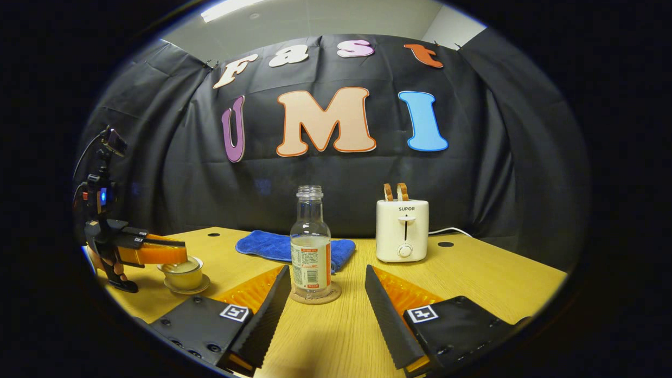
What is the distance between the round coaster near 332,295 and the surface at 298,284, measured point to point? It's about 6.3 cm.
What is the distance between the surface at 295,127 and the white toaster near 402,230, measured point to point? It's about 57.1 cm.
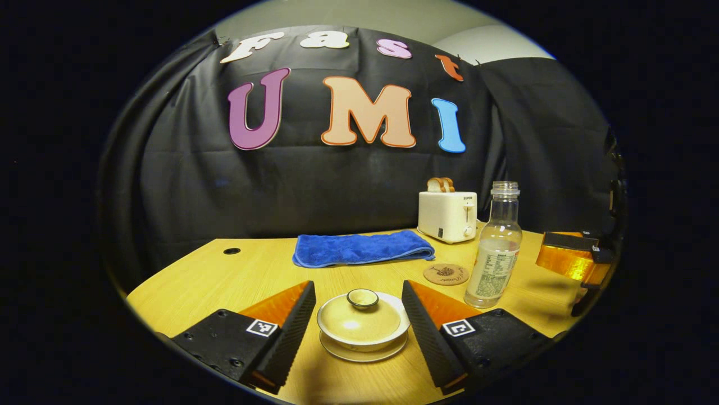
What is the distance between the surface at 317,224 and the surface at 339,102, measured point to point? It's about 46.6 cm.
What is the distance between the surface at 358,174 and the surface at 295,190, measured point to point? It's about 21.0 cm.
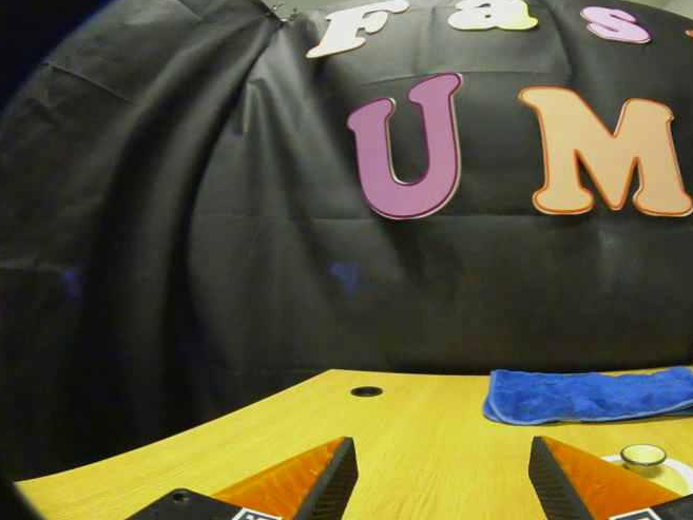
What is the distance between the folded blue towel near 598,395 and the surface at 222,331, measured point to point? It's about 61.6 cm.
What is the distance between the surface at 258,261 and the surface at 153,275, measured point to point? It's about 21.4 cm.
